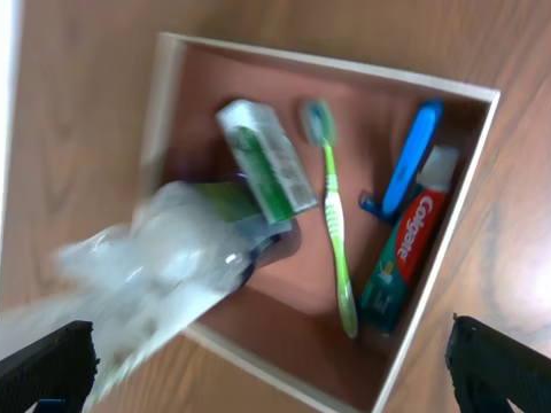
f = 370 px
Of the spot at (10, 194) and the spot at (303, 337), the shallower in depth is the spot at (303, 337).
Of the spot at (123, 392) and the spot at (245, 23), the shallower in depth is the spot at (245, 23).
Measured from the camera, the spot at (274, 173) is 25cm away.
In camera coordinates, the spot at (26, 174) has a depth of 45cm.
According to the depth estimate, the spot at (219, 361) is 36cm from the camera.
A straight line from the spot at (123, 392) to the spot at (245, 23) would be 42cm long.
